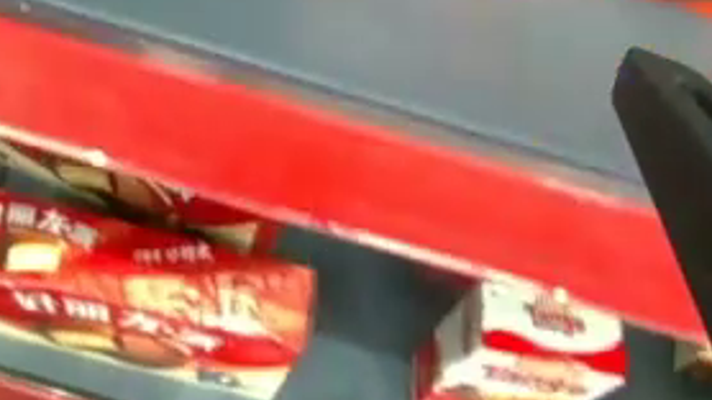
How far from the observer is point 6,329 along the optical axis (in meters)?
0.580

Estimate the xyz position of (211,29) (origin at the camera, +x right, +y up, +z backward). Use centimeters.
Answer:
(-4.5, 5.3, -25.4)

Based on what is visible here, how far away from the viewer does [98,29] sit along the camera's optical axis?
0.804 ft

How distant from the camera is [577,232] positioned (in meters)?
0.275

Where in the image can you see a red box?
(131,303)

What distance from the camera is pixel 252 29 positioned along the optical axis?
10.20 inches

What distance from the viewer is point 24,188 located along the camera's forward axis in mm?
636

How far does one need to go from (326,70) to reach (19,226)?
0.335 m

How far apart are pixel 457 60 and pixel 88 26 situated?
119 millimetres

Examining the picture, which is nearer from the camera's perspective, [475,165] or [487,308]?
[475,165]

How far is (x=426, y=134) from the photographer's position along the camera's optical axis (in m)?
0.262

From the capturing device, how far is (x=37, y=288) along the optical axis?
51.8cm

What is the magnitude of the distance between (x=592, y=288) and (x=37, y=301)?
0.374 metres

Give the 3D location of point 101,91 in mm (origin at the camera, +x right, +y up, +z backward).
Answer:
(-78, 33, -250)

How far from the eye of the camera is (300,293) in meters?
0.552
